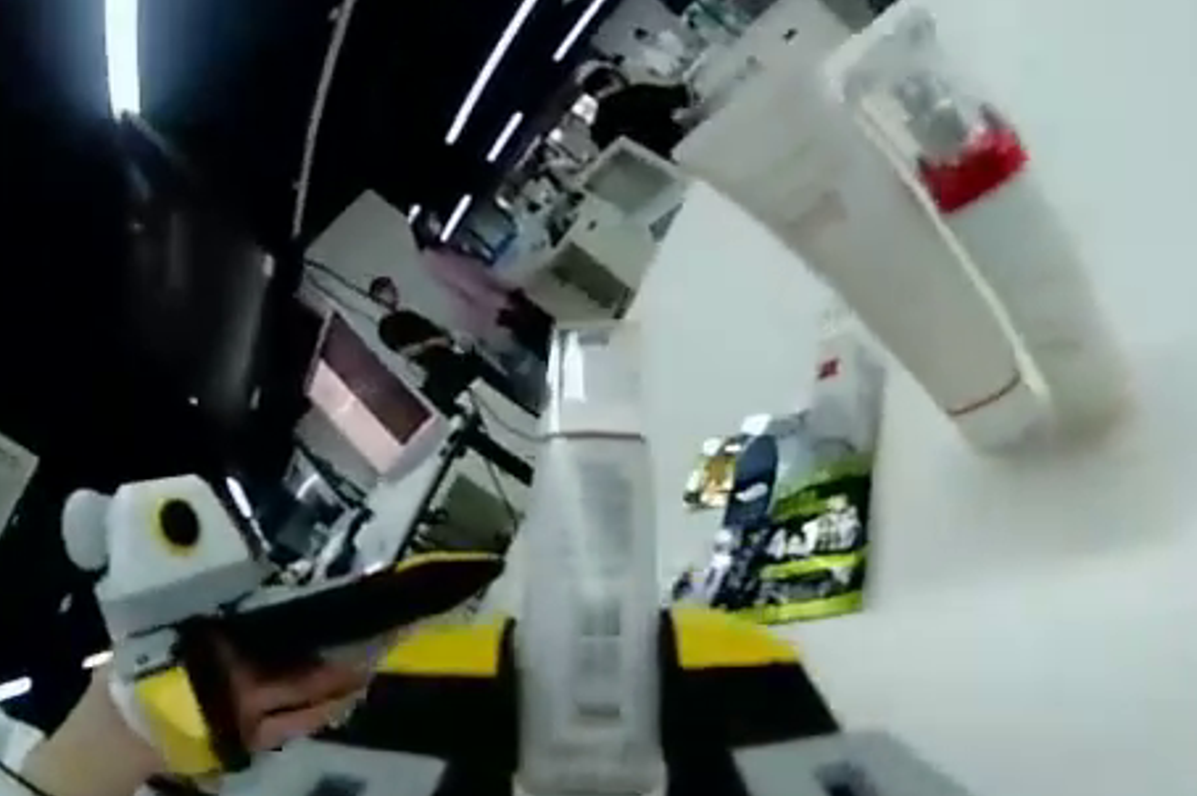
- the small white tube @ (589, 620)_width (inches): 1.0
